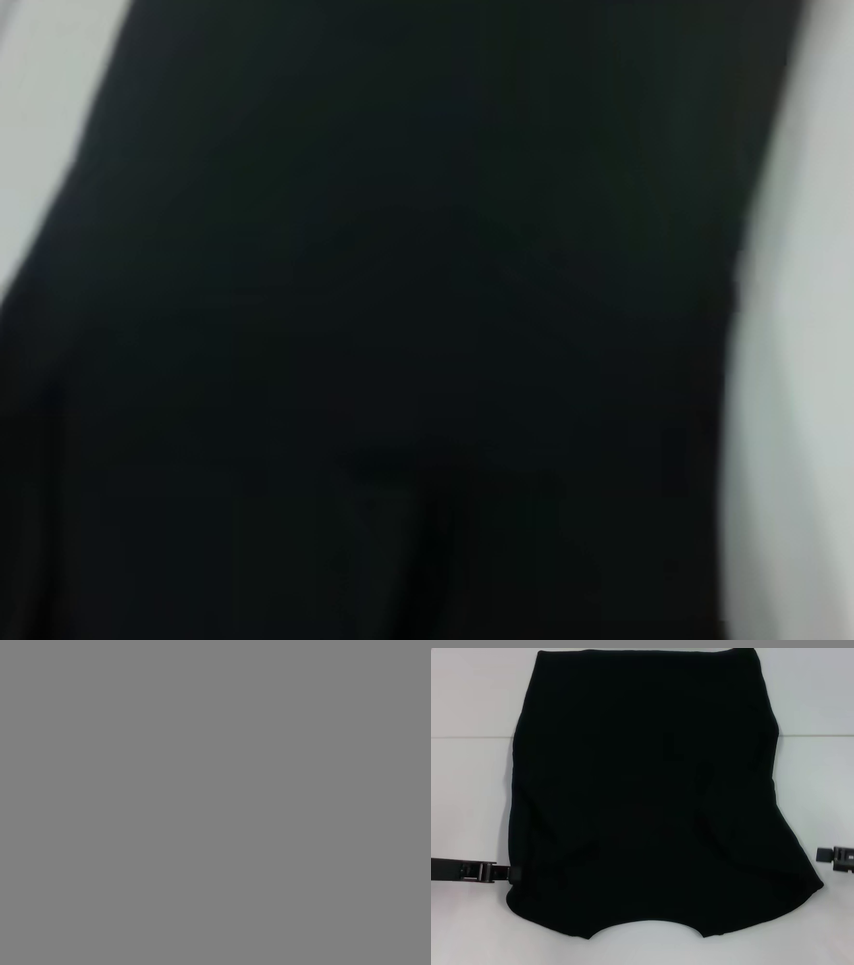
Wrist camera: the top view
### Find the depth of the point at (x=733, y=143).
Looks like 12.9 in.

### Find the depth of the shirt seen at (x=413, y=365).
Looks like 15.0 in.

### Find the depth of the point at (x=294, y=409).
Looks like 16.4 in.

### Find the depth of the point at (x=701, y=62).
Looks like 13.9 in.

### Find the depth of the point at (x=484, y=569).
Looks like 12.3 in.

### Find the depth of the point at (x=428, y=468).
Looks like 13.7 in.

